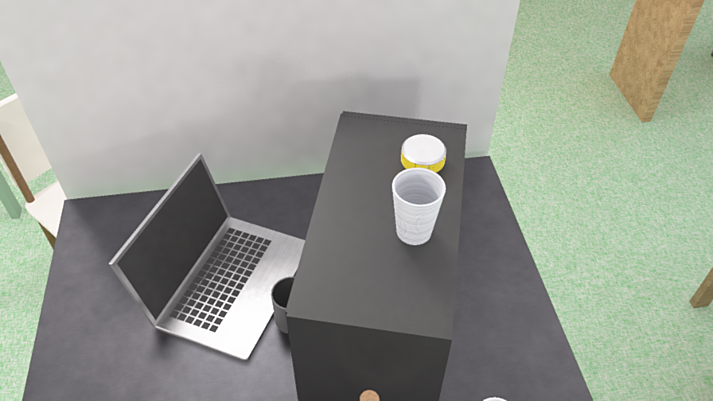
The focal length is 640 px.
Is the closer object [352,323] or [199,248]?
[352,323]

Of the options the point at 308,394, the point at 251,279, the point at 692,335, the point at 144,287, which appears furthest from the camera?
the point at 692,335

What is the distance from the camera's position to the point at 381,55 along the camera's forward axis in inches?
58.17

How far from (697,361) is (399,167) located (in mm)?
1724

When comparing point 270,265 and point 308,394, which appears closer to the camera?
point 308,394

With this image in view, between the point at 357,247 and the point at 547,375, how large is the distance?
49.7 cm

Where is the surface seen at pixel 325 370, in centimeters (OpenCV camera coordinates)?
(-5.5, 29.8, 112.9)

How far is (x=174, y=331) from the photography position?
133.8cm

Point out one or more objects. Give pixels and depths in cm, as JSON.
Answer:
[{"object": "can", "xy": [423, 153], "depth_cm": 122.2}, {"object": "cup", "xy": [417, 192], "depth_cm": 111.2}, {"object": "laptop", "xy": [205, 267], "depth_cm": 144.8}]

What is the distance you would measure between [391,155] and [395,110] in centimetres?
36.4

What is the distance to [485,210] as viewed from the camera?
5.204 feet

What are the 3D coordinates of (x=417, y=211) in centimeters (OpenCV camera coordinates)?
(9.8, 1.7, 103.4)

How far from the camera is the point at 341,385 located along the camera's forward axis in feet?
3.809

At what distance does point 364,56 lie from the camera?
58.02 inches

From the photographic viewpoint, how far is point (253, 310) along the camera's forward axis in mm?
1373

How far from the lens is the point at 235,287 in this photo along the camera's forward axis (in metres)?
1.412

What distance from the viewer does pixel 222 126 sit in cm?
155.9

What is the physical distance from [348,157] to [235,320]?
42.2cm
